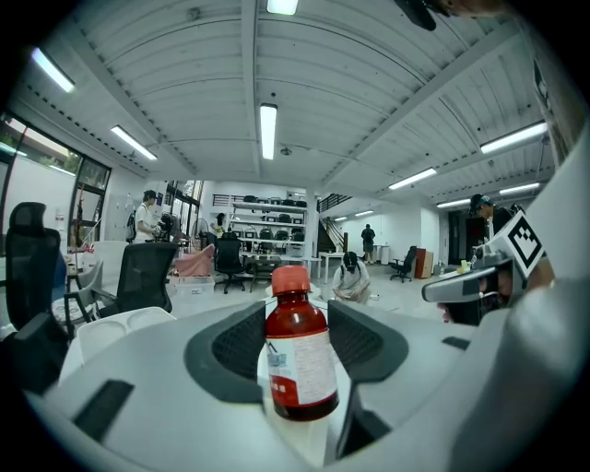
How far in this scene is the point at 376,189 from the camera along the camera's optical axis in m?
4.133

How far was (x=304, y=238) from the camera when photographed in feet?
11.476

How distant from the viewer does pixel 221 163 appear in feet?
9.928

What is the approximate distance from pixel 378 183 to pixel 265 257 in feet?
12.595

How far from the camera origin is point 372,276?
409.2cm

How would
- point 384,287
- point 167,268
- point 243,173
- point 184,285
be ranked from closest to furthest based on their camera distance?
point 167,268
point 184,285
point 384,287
point 243,173

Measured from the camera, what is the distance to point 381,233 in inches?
213.98

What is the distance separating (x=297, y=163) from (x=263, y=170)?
0.977 m

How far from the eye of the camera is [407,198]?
4.237 meters

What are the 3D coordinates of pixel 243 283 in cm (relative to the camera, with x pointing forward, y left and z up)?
(286.5, 113.9, -107.1)

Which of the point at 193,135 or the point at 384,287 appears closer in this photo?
the point at 193,135

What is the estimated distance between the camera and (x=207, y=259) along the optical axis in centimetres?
226.3

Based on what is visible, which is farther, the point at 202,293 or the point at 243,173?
the point at 243,173

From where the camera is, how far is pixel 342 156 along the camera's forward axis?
244.7 centimetres

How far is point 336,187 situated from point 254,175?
2456 millimetres

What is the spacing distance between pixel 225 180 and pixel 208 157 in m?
0.795

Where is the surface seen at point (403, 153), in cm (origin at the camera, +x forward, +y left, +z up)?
(211.6, -214.2, 162.5)

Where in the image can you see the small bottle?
(298, 361)
